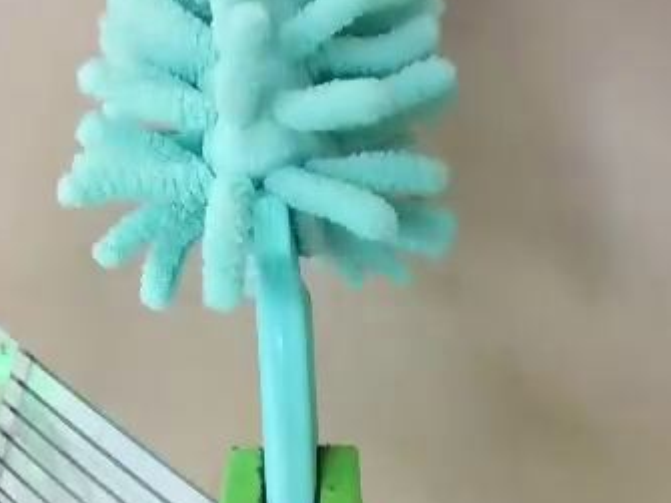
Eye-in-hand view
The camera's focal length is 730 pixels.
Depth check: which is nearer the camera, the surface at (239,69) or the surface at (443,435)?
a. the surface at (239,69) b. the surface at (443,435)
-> a
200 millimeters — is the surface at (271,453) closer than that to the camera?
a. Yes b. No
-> a
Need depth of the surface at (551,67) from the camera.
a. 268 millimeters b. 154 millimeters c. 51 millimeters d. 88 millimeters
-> a
